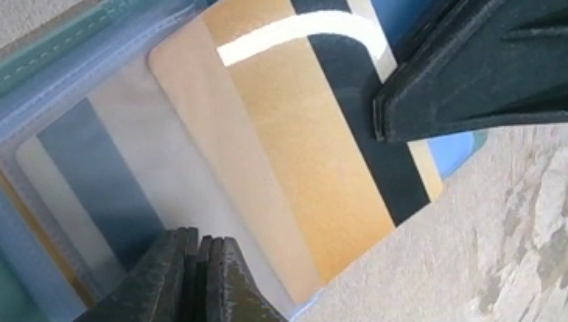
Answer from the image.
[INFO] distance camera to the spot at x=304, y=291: 7.1 inches
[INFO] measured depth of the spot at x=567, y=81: 6.9 inches
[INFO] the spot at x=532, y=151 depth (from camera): 10.7 inches
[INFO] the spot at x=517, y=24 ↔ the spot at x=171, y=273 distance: 4.1 inches
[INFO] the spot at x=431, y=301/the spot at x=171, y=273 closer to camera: the spot at x=171, y=273
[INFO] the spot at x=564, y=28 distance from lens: 6.4 inches
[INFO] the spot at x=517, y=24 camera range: 6.4 inches
